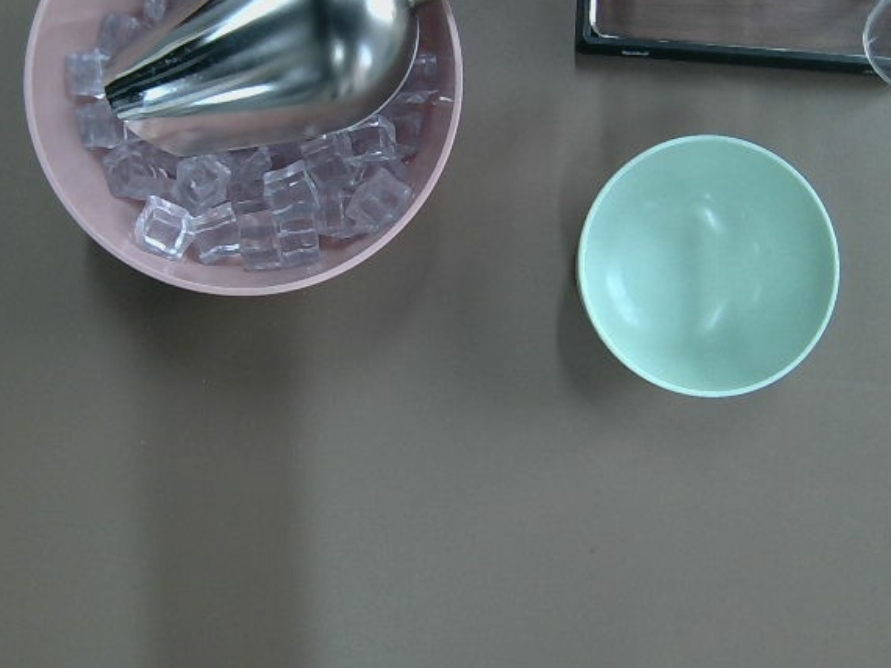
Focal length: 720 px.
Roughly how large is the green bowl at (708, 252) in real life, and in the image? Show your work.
True size ≈ 13.2 cm
Edges: (617, 174), (801, 358)
Apparent size = √((801 − 617)² + (358 − 174)²) = 260 px
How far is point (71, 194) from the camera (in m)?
0.334
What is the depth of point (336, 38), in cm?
31.2
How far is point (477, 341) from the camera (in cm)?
41.8
